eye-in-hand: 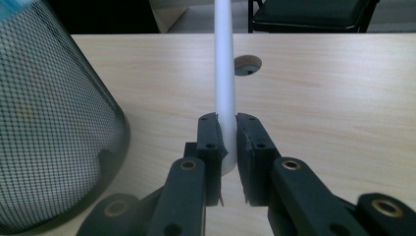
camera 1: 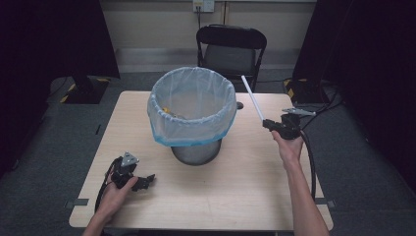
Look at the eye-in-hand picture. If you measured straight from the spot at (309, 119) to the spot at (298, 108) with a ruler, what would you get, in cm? Roughly 1.9 cm.
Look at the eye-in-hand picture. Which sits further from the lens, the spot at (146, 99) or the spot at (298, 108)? My answer is the spot at (146, 99).
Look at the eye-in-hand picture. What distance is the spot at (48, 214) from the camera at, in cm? Roughly 21.5 cm from the viewpoint.
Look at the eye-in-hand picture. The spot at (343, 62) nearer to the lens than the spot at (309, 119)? No.
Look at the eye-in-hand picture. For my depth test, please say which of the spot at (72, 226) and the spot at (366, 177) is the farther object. That's the spot at (72, 226).
